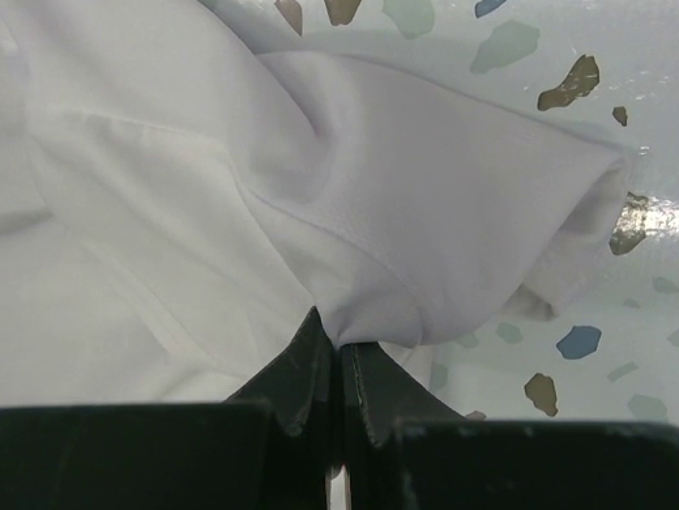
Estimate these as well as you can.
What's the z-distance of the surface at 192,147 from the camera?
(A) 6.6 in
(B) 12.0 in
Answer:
(A)
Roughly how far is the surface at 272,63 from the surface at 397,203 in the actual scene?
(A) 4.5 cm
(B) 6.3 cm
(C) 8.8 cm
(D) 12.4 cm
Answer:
(B)
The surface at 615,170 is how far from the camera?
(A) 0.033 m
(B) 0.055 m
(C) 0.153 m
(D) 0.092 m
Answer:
(C)
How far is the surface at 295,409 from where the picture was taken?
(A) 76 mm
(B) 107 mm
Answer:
(A)
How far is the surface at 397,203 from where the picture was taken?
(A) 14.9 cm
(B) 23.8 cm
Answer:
(A)
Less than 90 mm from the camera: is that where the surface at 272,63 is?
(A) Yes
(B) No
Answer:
(B)
